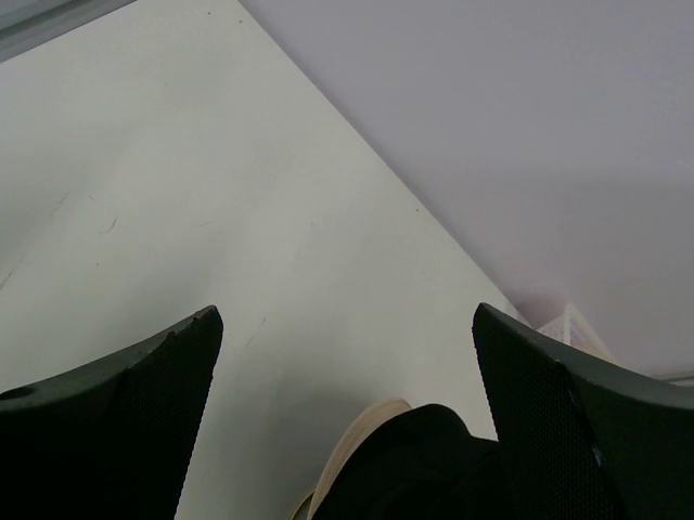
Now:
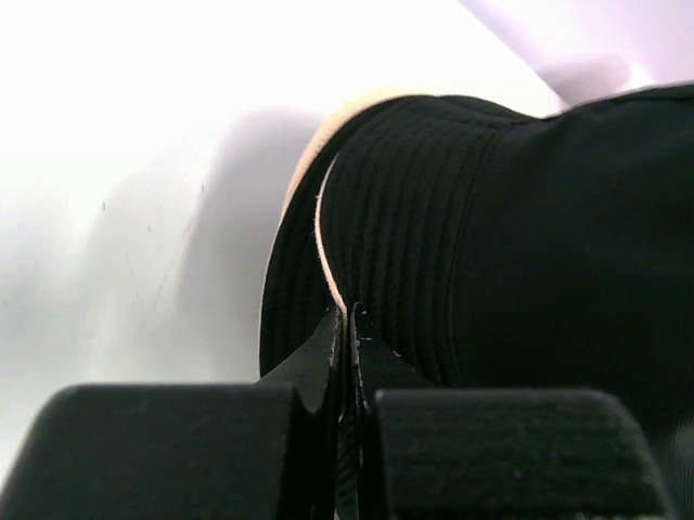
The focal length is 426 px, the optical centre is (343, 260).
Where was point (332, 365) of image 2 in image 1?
on the gripper
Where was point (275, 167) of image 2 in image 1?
[304, 316]
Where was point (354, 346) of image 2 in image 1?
on the gripper
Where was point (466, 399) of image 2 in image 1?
on the gripper
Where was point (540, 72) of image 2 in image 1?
[503, 289]
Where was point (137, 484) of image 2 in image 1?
on the gripper
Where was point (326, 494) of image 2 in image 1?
on the gripper
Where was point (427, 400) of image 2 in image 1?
on the gripper
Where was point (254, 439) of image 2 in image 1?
on the gripper
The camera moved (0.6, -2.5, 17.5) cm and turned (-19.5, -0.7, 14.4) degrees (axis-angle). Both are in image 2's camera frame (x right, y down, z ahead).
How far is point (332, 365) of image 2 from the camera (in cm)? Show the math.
Same point in image 1: it moves with the camera, so can't triangulate
Depth ≈ 9.3 cm
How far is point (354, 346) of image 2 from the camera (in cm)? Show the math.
Same point in image 1: it moves with the camera, so can't triangulate
Depth ≈ 10.7 cm
